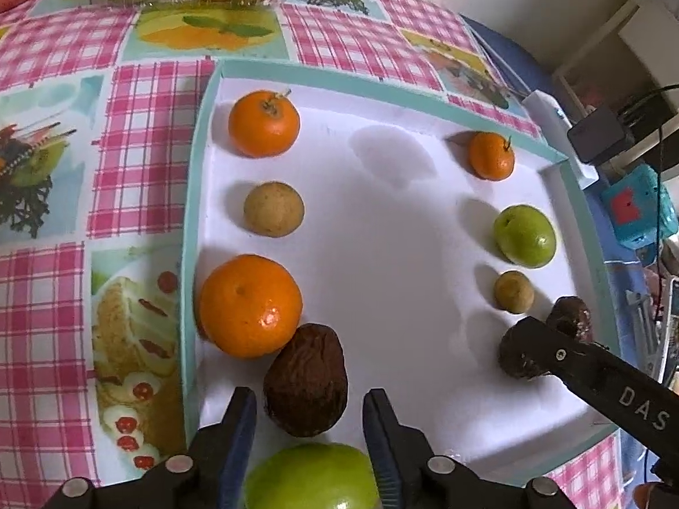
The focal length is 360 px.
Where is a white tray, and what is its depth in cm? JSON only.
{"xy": [391, 257], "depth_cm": 18.0}
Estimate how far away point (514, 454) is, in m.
0.17
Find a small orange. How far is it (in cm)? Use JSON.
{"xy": [249, 301], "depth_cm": 12.2}
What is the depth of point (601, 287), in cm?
21.2
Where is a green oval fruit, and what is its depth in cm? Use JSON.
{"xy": [311, 493], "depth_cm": 10.9}
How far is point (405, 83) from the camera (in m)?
0.22
